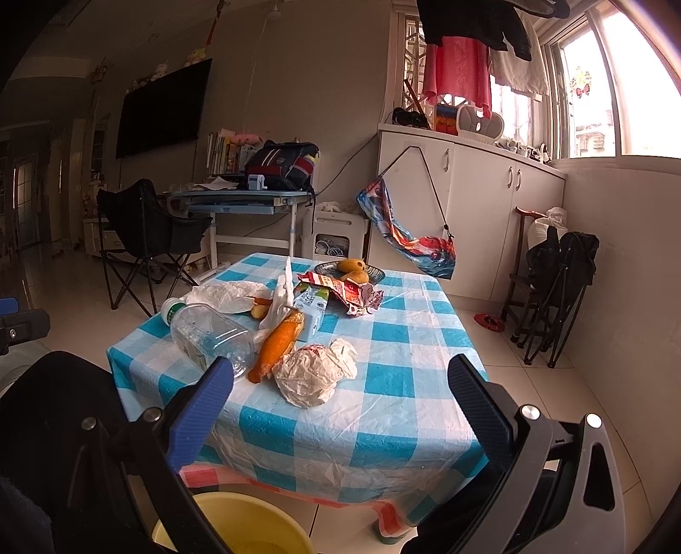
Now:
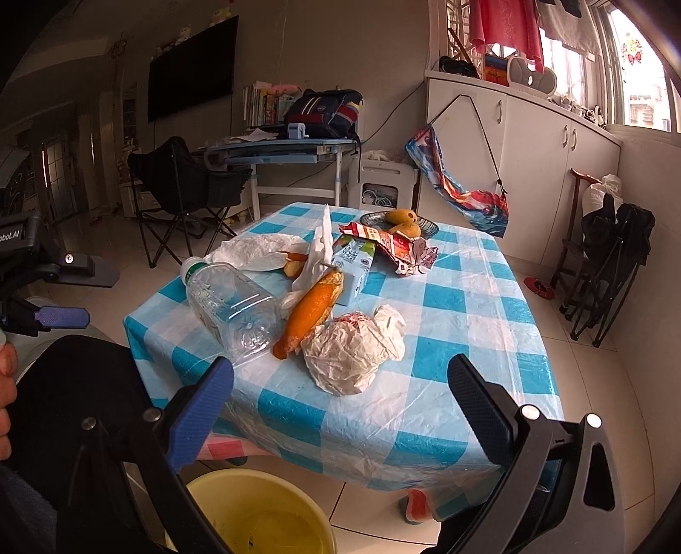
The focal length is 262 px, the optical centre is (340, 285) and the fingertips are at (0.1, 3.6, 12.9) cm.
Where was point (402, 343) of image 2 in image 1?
[354, 366]
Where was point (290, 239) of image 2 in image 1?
[256, 286]
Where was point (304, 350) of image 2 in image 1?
[275, 374]
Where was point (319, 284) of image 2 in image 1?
[284, 322]
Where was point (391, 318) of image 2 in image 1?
[344, 348]
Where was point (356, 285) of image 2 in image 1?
[314, 324]
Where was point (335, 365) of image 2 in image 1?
[301, 384]
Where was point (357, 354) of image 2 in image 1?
[319, 373]
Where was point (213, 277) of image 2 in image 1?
[192, 316]
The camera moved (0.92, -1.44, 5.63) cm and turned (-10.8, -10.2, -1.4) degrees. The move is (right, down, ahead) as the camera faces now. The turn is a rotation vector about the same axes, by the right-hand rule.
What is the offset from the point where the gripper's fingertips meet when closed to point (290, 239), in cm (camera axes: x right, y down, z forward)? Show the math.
In image 1: (256, 286)
Lens distortion: too large to triangulate
Estimated depth ≈ 36.0 cm
Right of the camera ≈ -7.0 cm
Down from the camera ≈ -6.5 cm
Offset = (right, down, depth) - fingertips = (-7.0, -6.5, 36.0) - (0.1, 3.6, 12.9) = (-7.1, -10.1, 23.1) cm
Between the fingers? no
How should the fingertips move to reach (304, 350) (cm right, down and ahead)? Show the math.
In image 1: (275, 374)
Lens distortion: too large to triangulate
Estimated depth ≈ 21.3 cm
Right of the camera ≈ -3.1 cm
Down from the camera ≈ 5.4 cm
Offset = (right, down, depth) - fingertips = (-3.1, 5.4, 21.3) - (0.1, 3.6, 12.9) = (-3.2, 1.8, 8.4) cm
Between the fingers? no
